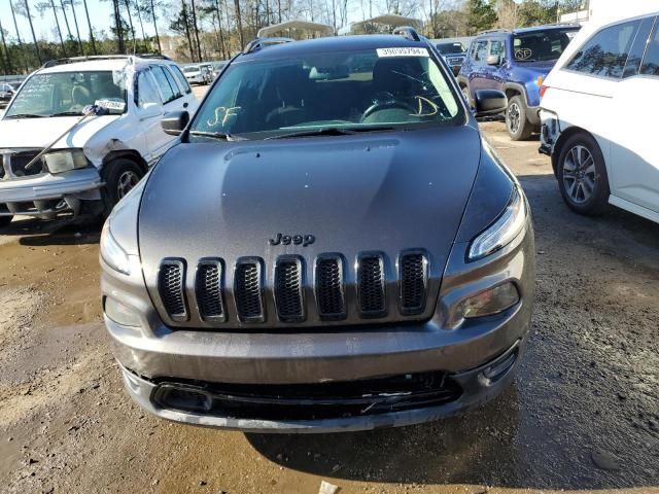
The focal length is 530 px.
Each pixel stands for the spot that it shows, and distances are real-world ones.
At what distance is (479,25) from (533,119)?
50053 millimetres

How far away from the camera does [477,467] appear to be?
7.37 feet

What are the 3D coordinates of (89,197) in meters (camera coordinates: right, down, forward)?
(-2.45, -0.51, 5.38)

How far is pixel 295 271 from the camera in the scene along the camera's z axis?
6.42 ft

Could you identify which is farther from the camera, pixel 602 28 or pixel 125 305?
pixel 602 28

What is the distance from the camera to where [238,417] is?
2.07 meters

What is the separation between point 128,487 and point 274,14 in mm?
64492

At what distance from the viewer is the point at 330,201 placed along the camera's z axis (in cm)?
222

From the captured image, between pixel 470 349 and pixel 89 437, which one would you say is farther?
pixel 89 437

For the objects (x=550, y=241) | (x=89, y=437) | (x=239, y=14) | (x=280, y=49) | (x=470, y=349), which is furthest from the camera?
(x=239, y=14)

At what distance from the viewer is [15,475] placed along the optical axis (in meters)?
2.39

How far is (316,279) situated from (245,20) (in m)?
63.6

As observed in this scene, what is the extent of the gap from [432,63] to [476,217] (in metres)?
1.84

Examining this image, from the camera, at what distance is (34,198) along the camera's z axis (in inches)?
204

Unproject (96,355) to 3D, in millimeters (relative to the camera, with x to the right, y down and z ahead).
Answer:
(-1481, 690, 3346)

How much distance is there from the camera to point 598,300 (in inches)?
140

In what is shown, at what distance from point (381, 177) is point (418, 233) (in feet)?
1.40

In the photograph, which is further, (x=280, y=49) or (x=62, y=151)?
(x=62, y=151)

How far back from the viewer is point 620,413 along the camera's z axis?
8.17 feet

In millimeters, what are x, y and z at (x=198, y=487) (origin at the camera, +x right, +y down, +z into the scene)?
(-565, 1034, 2266)

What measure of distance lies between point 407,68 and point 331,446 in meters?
2.44

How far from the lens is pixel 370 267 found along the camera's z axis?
195 cm

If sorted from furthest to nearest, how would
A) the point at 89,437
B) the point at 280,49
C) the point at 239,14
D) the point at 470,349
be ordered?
1. the point at 239,14
2. the point at 280,49
3. the point at 89,437
4. the point at 470,349
